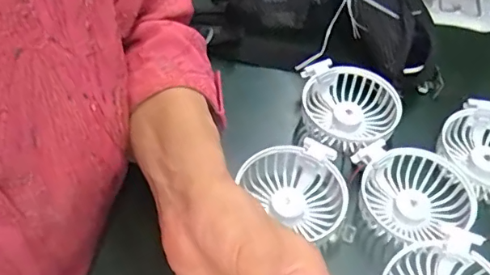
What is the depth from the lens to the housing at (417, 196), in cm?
42.1
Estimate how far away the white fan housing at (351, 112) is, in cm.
48.7
